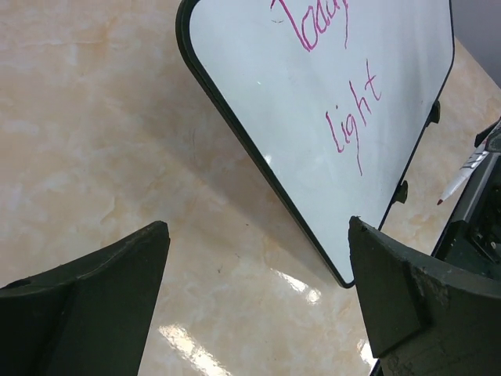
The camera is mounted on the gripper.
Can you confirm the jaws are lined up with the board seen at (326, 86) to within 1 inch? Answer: no
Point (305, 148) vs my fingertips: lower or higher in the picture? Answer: Higher.
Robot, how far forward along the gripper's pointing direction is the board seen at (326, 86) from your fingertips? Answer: 133 millimeters.
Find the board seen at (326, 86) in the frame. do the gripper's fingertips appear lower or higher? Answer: Lower.
